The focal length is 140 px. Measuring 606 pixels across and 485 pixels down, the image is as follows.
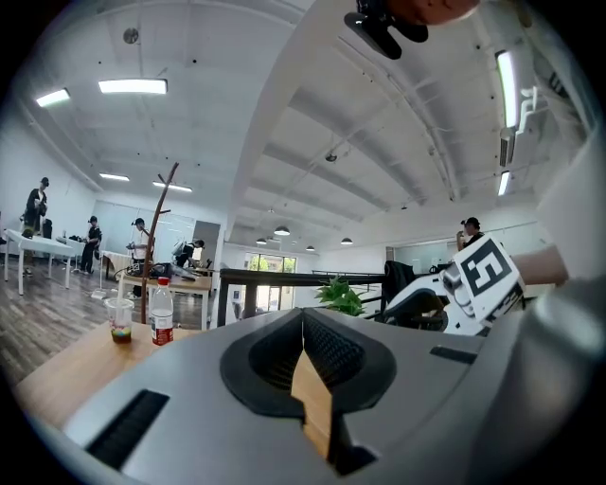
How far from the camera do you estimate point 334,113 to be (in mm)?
2015

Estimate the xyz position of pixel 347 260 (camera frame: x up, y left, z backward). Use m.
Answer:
(-0.919, -2.182, -6.645)

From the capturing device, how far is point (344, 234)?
704.8 centimetres

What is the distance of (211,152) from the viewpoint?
3.067 metres

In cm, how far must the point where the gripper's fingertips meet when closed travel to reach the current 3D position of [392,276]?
142.7

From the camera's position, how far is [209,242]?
468.3 cm

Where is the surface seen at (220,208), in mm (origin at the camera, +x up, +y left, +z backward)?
(1198, 3070, -4879)

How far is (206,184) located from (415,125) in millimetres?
6135

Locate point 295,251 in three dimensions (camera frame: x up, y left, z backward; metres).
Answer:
(-0.545, 0.328, -7.284)

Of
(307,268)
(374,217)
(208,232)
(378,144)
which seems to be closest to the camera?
(378,144)

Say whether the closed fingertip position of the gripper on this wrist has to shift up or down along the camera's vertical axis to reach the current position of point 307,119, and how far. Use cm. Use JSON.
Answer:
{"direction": "up", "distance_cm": 239.3}

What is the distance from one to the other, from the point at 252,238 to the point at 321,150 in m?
5.397

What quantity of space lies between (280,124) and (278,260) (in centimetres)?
597.7

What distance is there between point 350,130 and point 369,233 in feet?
15.589

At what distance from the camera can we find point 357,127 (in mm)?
2237

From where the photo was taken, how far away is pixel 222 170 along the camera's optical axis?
3.839 m

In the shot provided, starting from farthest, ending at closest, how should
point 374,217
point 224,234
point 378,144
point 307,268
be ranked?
point 307,268, point 374,217, point 224,234, point 378,144

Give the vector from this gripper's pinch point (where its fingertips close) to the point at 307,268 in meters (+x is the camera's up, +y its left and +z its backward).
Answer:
(-1.383, -0.248, -7.217)

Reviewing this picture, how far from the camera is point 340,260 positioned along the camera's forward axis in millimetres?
6859

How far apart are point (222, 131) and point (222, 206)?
2.979 m

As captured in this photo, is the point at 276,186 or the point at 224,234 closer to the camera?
the point at 276,186

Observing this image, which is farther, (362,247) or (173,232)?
(362,247)

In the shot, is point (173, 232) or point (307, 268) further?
point (307, 268)

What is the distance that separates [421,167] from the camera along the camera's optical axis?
2822 mm

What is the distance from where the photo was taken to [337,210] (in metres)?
5.998

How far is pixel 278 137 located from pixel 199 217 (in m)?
3.867

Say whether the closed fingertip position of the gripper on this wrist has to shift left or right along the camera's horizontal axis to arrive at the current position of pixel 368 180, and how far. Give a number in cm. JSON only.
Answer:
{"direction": "right", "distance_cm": 204.7}
